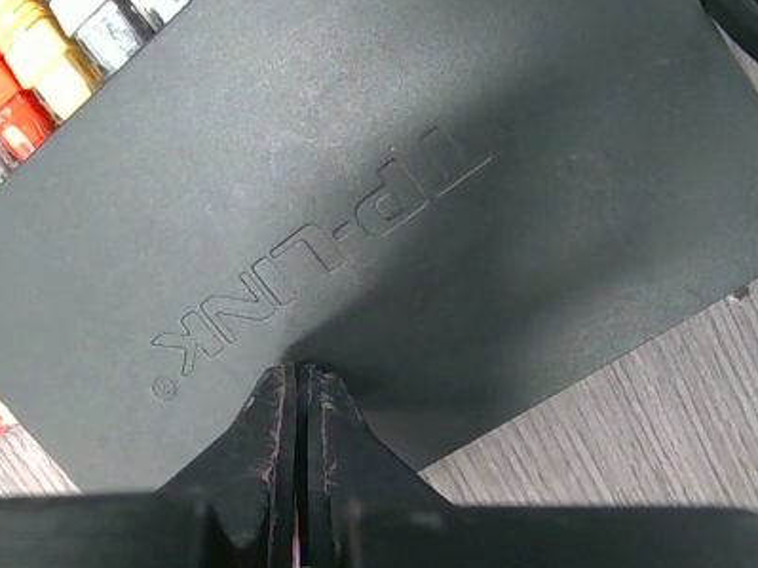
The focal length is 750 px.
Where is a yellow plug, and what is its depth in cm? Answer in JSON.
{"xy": [48, 63], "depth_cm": 15.0}
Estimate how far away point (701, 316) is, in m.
0.164
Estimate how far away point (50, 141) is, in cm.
14.6
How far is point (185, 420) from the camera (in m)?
0.161
